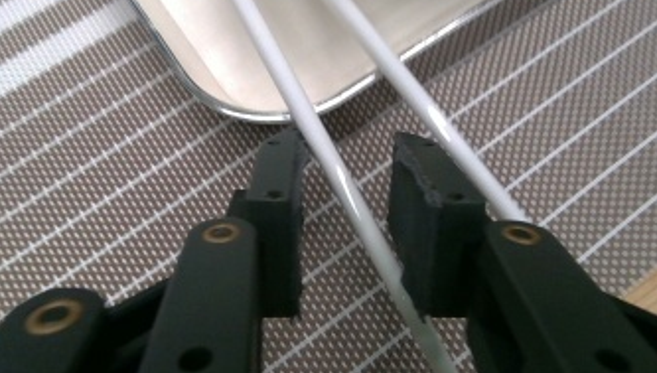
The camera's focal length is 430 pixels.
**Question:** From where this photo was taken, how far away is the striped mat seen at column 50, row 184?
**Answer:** 0.123 meters

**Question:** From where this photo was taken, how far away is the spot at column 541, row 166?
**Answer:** 0.122 meters

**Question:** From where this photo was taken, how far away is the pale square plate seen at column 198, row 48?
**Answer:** 0.131 meters

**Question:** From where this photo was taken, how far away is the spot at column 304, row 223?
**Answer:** 0.118 meters

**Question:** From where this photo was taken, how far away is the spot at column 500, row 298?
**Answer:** 0.067 meters

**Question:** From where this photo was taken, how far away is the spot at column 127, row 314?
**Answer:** 0.066 meters

